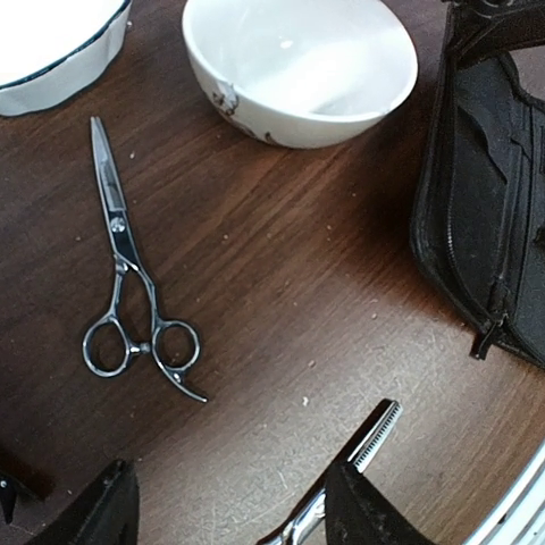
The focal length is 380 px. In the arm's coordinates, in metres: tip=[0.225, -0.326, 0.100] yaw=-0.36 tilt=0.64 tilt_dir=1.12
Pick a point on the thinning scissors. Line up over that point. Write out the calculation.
Thinning scissors: pixel (125, 256)
Spot straight below the gripper: (219, 429)
Gap right in the image ≈ -0.048 m
Gap up in the image ≈ 0.085 m
Image right, in the arm's axes = (cos(yaw), sin(yaw)) = (cos(-0.36), sin(-0.36)) = (0.936, -0.352)
Image up, in the arm's axes = (-sin(yaw), cos(yaw)) = (0.352, 0.936)
Move = gap right · image right + gap up · image up = -0.048 · (0.936, -0.352) + 0.085 · (0.352, 0.936) = (-0.015, 0.096) m
New position = tip + move = (0.225, -0.326) + (-0.015, 0.096) = (0.210, -0.230) m
Length of the move = √((-0.015)² + 0.096²) = 0.097 m
Lined up before moving (within 0.02 m)? 0.097 ≥ 0.02, so no
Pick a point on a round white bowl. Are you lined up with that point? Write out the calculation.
Round white bowl: pixel (302, 73)
Spot straight below the gripper: (219, 429)
Gap right in the image ≈ 0.047 m
Gap up in the image ≈ 0.201 m
Image right, in the arm's axes = (cos(yaw), sin(yaw)) = (cos(-0.36), sin(-0.36)) = (0.936, -0.352)
Image up, in the arm's axes = (-sin(yaw), cos(yaw)) = (0.352, 0.936)
Move = gap right · image right + gap up · image up = 0.047 · (0.936, -0.352) + 0.201 · (0.352, 0.936) = (0.115, 0.172) m
New position = tip + move = (0.225, -0.326) + (0.115, 0.172) = (0.340, -0.154) m
Length of the move = √(0.115² + 0.172²) = 0.207 m
Lined up (within 0.02 m)? 0.207 ≥ 0.02, so no
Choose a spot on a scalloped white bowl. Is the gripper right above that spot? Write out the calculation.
Scalloped white bowl: pixel (9, 57)
Spot straight below the gripper: (219, 429)
Gap right in the image ≈ -0.148 m
Gap up in the image ≈ 0.226 m
Image right, in the arm's axes = (cos(yaw), sin(yaw)) = (cos(-0.36), sin(-0.36)) = (0.936, -0.352)
Image up, in the arm's axes = (-sin(yaw), cos(yaw)) = (0.352, 0.936)
Move = gap right · image right + gap up · image up = -0.148 · (0.936, -0.352) + 0.226 · (0.352, 0.936) = (-0.059, 0.264) m
New position = tip + move = (0.225, -0.326) + (-0.059, 0.264) = (0.166, -0.062) m
Length of the move = √((-0.059)² + 0.264²) = 0.271 m
Lined up (within 0.02 m)? 0.271 ≥ 0.02, so no
